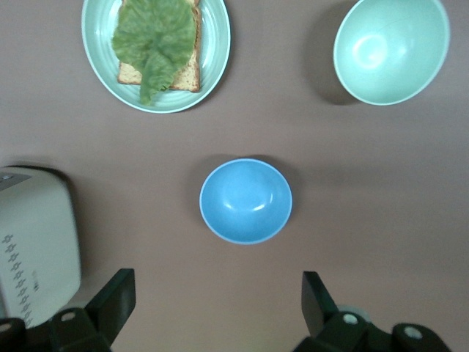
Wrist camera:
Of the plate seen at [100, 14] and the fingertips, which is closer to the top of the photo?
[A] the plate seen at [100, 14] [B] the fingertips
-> [A]
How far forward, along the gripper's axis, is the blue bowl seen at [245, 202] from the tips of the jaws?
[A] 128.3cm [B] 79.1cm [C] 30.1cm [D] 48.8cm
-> [C]
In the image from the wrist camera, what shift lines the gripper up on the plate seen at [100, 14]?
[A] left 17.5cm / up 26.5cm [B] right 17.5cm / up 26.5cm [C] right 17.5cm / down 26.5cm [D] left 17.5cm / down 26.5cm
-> [A]
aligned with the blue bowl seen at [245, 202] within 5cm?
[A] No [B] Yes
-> [B]
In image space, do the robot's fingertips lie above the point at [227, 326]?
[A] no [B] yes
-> [B]
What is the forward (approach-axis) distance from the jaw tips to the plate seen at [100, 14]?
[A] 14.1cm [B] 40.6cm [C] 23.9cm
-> [C]
